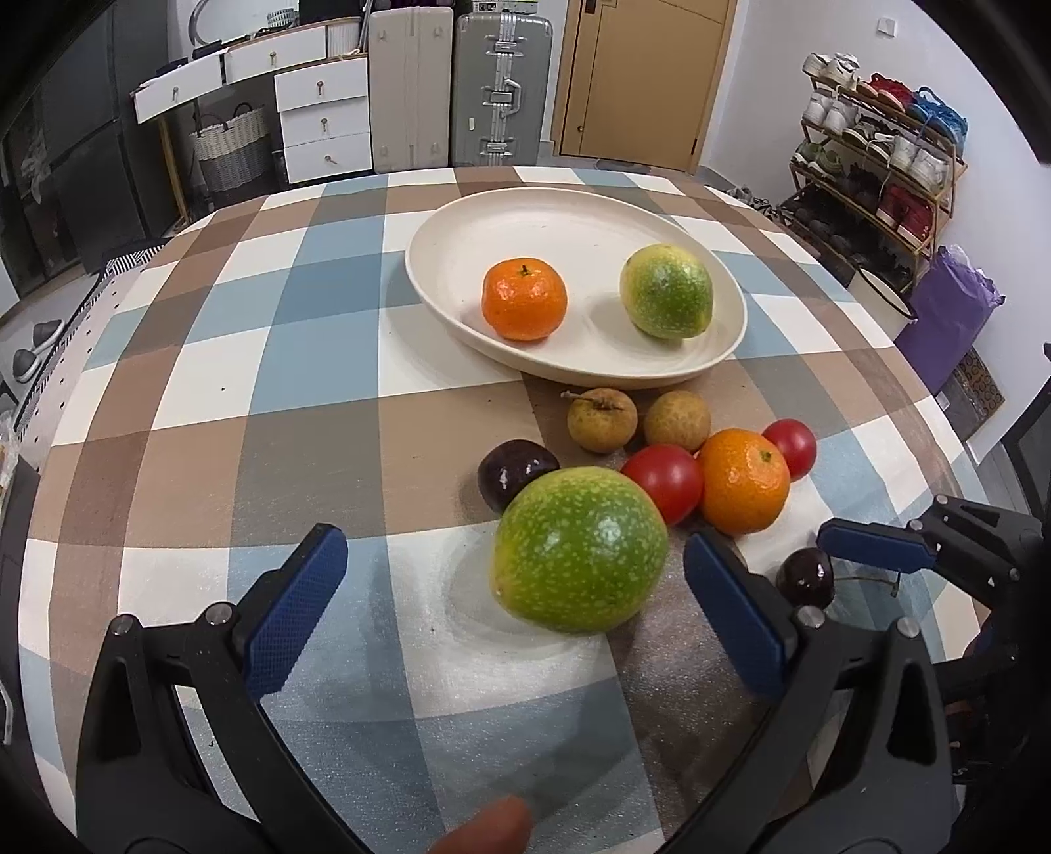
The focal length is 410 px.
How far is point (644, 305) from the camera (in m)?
0.217
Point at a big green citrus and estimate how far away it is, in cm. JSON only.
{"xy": [579, 549], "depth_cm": 10.6}
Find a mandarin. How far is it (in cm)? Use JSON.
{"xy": [524, 299], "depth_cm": 20.6}
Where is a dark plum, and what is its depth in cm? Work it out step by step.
Pixel: (516, 471)
Opposite edges: (481, 494), (541, 446)
Span in pixels = √((541 - 481)² + (494 - 446)²) = 77 px
Actual span ≈ 3.1 cm
Depth = focal length · actual span / span in pixels = 410 · 3.1 / 77 = 16.5 cm
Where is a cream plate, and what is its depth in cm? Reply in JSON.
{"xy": [460, 217], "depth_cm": 28.7}
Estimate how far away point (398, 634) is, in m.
0.131
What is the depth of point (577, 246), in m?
0.303
